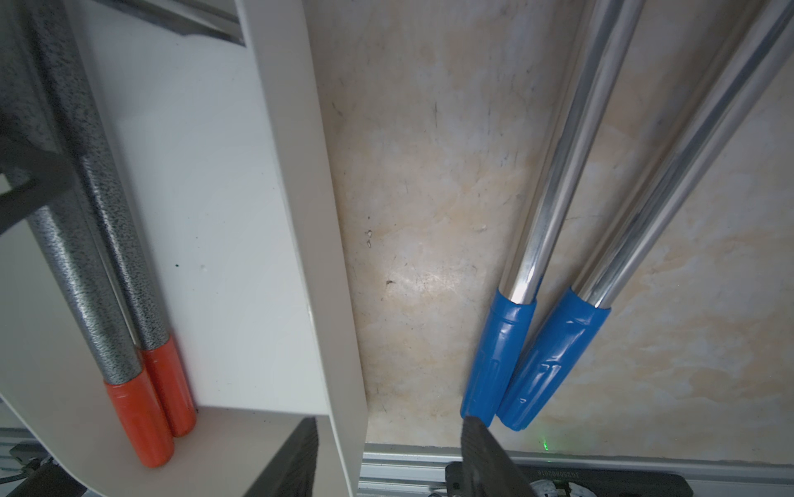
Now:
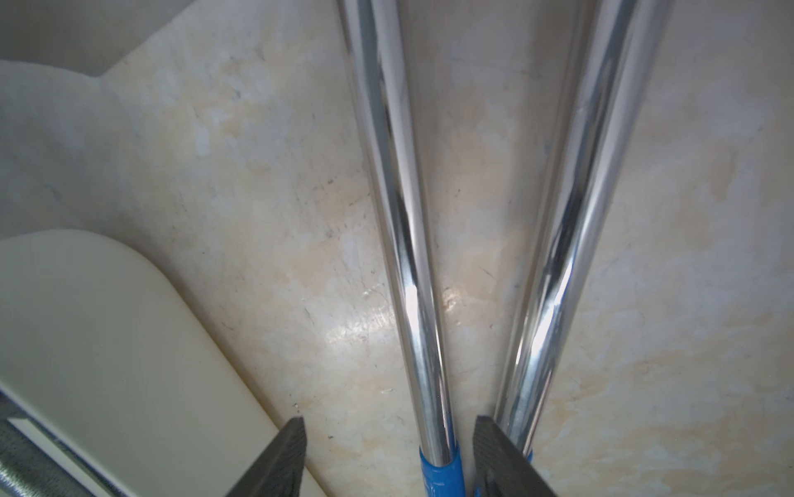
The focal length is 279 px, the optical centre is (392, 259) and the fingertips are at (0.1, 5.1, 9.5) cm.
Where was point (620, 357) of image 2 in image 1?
[715, 228]
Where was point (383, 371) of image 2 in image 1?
[484, 203]
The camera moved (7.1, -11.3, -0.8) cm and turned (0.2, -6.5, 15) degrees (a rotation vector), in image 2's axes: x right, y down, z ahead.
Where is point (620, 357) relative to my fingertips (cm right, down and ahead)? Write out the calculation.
Match in image 1: (715, 228)
Lens distortion: small
Without the rotation = (715, 228) rotated by (-0.2, 6.5, -15) degrees = (777, 124)
Parallax in y = 124 - 357 = -233 px
Pixels from centre = 124 - 259 = -135 px
Depth = (focal length * move down - pixels from centre * move ahead) / parallax = (279 * (-11.3) - (-135) * (-0.8)) / (-233) = (-3152.7 - 108) / (-233) = -3260.7 / (-233) = 14.0 cm
Right of the camera: about 11.5 cm
Down from the camera: about 4.5 cm
Offset = (right, down, depth) - fingertips = (11.5, 4.5, 14.0) - (0.1, 5.1, 9.5) = (11.4, -0.6, 4.5) cm
Between the fingers? no
